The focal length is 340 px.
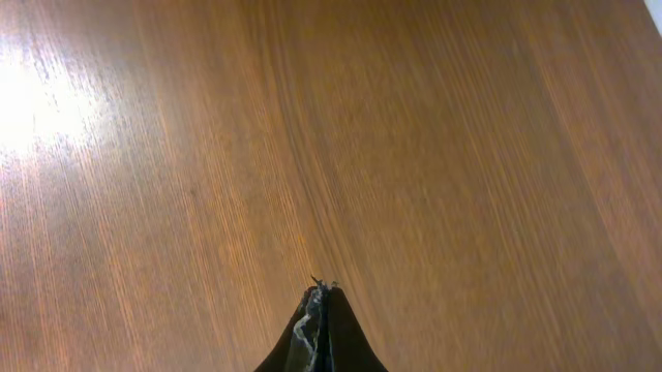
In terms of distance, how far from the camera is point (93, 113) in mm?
311

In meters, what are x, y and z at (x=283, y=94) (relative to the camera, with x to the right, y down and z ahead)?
(-0.046, -0.089, 0.325)

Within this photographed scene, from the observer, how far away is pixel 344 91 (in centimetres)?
32.9

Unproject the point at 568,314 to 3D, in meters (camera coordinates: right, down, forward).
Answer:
(0.219, 0.119, 0.308)

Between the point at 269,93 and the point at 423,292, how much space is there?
0.236 meters

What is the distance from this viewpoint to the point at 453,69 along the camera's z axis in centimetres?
34.1

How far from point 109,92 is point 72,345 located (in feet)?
0.740

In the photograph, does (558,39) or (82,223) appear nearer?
(82,223)

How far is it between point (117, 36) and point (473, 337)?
439mm

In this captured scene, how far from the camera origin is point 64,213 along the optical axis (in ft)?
0.967

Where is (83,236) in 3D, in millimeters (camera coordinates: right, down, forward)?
(-219, 44, 293)

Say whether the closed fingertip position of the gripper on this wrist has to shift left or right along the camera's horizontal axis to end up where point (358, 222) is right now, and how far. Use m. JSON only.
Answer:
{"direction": "right", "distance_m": 0.025}

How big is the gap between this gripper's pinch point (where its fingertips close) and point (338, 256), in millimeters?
210

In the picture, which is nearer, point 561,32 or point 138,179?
point 138,179

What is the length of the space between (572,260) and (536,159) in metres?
0.102

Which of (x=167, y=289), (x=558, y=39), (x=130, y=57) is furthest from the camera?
(x=558, y=39)

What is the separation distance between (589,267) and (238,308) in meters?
0.329

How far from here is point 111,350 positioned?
28.0 centimetres

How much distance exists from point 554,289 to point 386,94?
9.62 inches

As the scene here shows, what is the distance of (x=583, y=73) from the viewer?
0.350m

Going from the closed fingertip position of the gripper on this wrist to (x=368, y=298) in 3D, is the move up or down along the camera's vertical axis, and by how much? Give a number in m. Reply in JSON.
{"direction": "down", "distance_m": 0.066}

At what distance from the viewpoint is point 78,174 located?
0.301 metres

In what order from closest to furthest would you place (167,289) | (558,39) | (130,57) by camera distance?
1. (167,289)
2. (130,57)
3. (558,39)

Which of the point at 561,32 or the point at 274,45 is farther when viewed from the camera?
the point at 561,32

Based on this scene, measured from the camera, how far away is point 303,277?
0.980 feet

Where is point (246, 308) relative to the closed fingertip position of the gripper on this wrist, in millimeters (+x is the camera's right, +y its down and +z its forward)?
(-73, 72, 196)

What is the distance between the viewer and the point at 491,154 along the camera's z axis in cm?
32.9
